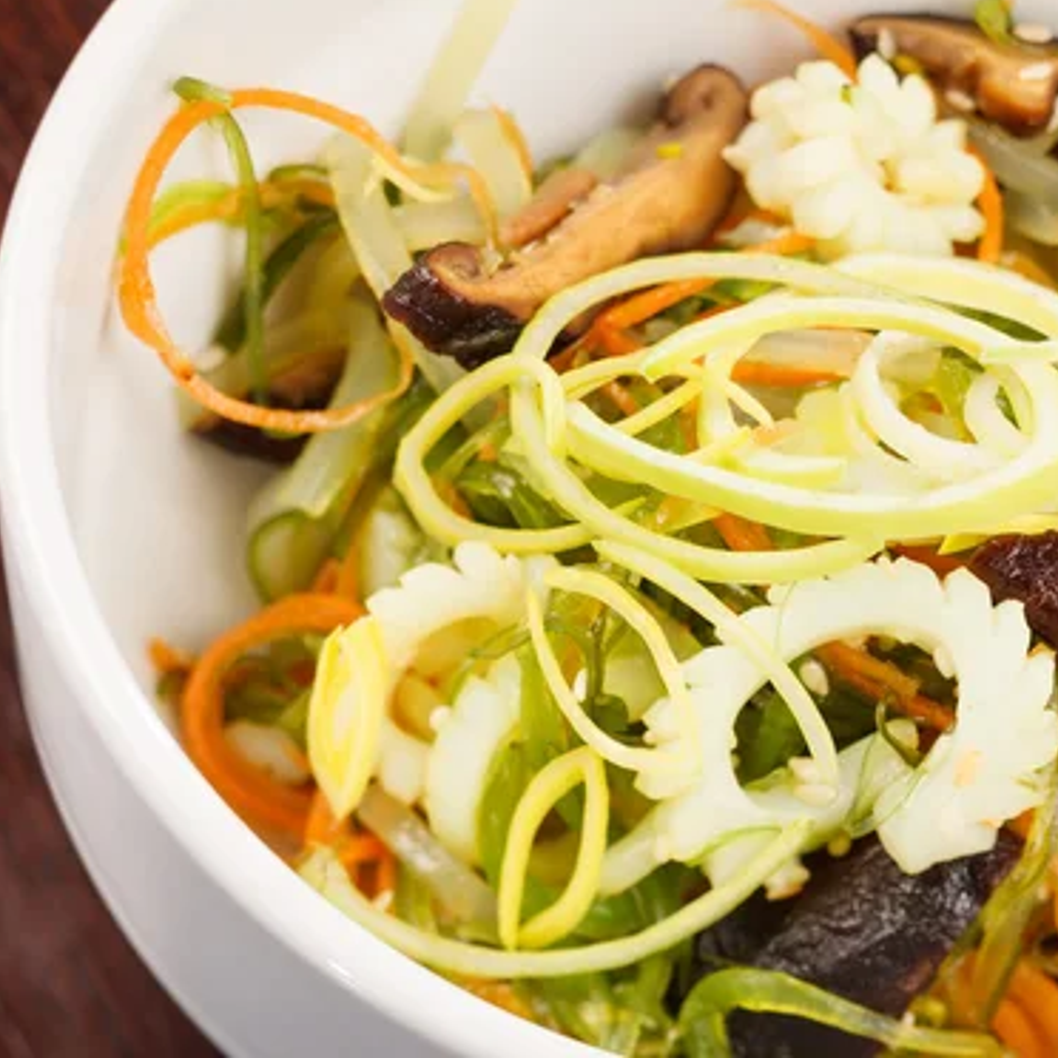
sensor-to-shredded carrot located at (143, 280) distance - 0.257 m
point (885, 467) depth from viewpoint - 0.250 m
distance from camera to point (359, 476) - 0.275 m
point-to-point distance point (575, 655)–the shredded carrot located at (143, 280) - 0.047 m
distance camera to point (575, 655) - 0.255 m
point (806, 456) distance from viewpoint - 0.255 m
